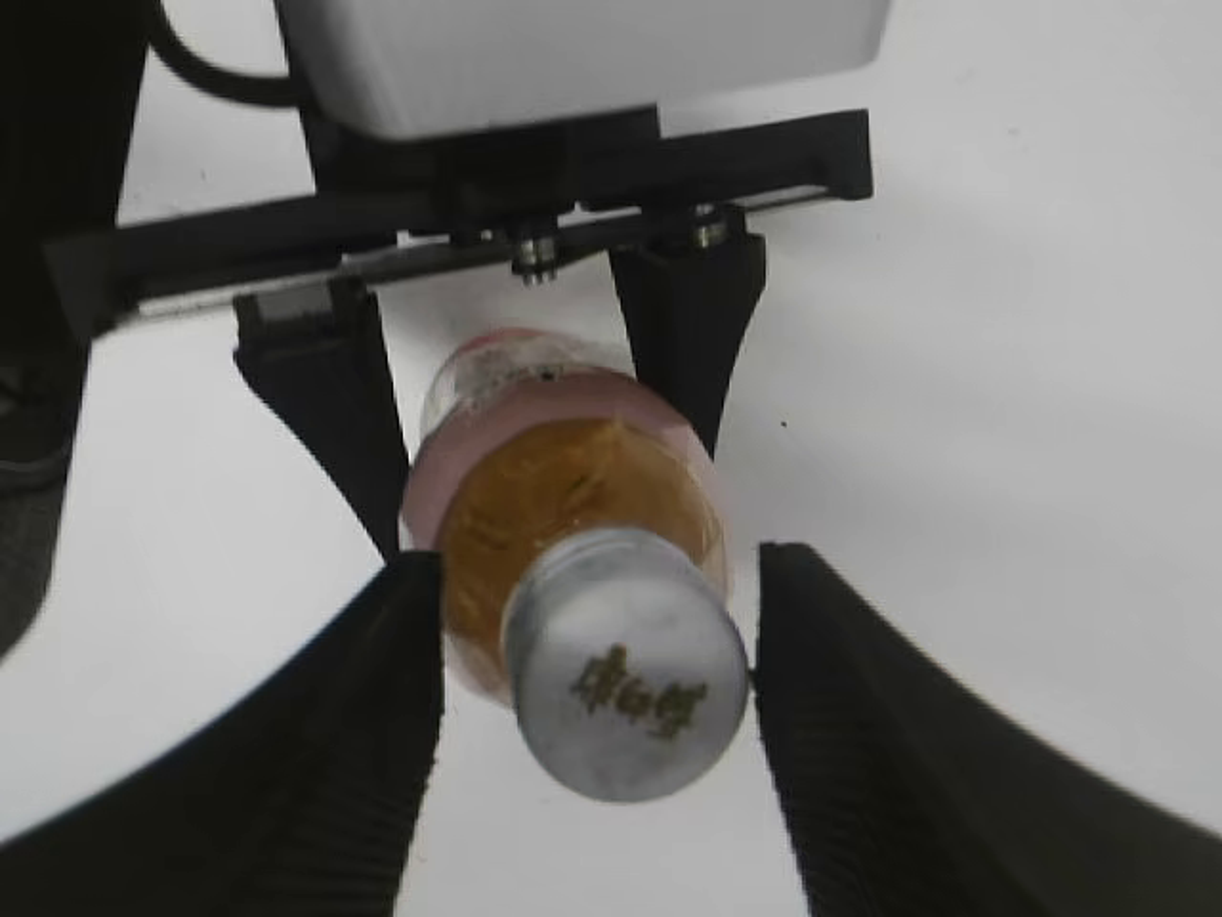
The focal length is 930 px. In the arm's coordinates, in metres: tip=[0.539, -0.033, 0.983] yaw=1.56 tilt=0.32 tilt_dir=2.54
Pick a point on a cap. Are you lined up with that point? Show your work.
Cap: at (625, 690)
Where the gripper would land: (606, 620)
Gap right in the picture ≈ -0.003 m
Gap up in the picture ≈ 0.000 m
Picture right, in the arm's axes = (cos(yaw), sin(yaw)) = (cos(1.56), sin(1.56)) = (0.011, 1.000)
Picture up, in the arm's axes = (-sin(yaw), cos(yaw)) = (-1.000, 0.011)
Move = gap right × picture right + gap up × picture up = -0.003 × (0.011, 1.000) + 0.000 × (-1.000, 0.011) = (0.000, -0.003) m
Goal = tip + move = (0.539, -0.033) + (0.000, -0.003) = (0.539, -0.036) m
Length of the move = √(0.000² + (-0.003)²) = 0.003 m
Lined up (within 0.02 m)? 0.003 < 0.02, so yes
